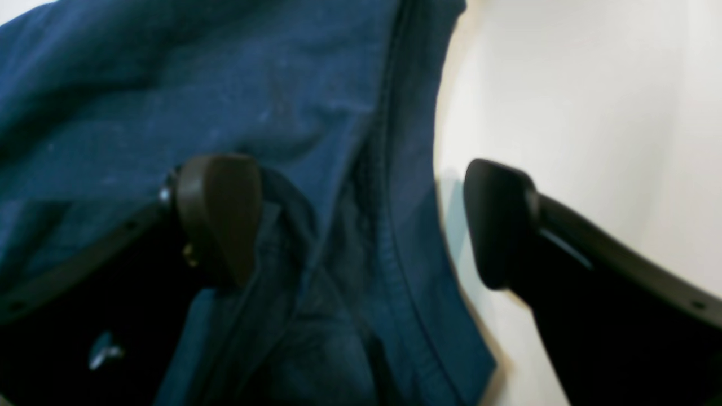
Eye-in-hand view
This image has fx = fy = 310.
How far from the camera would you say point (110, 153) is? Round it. 4 inches.
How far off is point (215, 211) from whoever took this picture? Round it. 3 inches.
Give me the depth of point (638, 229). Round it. 4 inches.
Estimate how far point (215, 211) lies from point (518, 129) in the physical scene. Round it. 4 inches.
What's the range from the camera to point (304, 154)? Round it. 4 inches.
